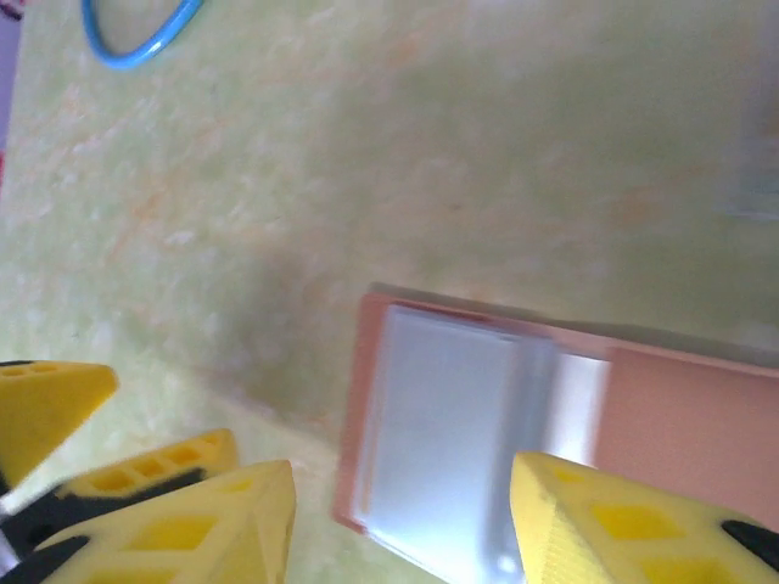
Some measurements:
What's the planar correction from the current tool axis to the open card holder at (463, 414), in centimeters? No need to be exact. Shift 3 centimeters to the right and 5 centimeters down.
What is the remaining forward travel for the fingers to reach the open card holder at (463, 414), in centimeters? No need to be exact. About 8 centimeters.
